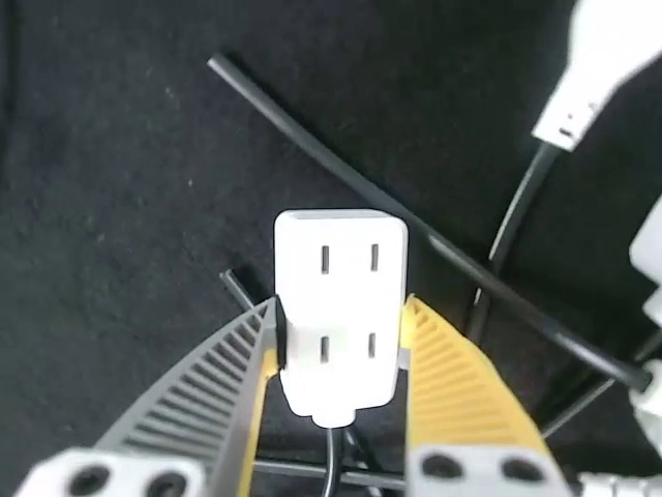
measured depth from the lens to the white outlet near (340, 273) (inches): 4.2
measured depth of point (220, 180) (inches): 5.1
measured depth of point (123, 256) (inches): 5.6
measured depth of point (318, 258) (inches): 4.1
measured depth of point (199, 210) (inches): 5.2
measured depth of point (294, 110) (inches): 4.8
